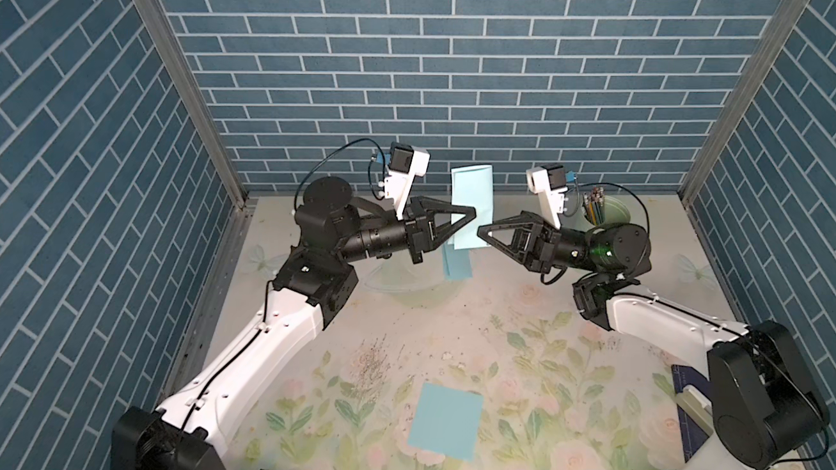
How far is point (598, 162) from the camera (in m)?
1.186
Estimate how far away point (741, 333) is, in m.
0.506
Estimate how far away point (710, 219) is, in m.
1.186
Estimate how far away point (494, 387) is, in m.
0.908
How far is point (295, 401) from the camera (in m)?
0.888
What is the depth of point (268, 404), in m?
0.884
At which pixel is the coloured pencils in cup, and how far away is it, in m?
(592, 202), 0.981 m
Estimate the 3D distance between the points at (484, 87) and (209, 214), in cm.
71.5
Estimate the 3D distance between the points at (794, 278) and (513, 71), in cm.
68.1
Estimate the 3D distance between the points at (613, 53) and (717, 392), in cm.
72.2
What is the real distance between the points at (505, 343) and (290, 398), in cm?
43.2
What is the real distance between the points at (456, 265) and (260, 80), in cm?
58.6
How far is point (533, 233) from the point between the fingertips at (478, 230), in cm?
7.7
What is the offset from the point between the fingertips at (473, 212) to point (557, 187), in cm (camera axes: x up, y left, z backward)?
3.5, -11.6, -0.6
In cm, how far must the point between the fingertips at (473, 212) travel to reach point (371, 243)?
14.6
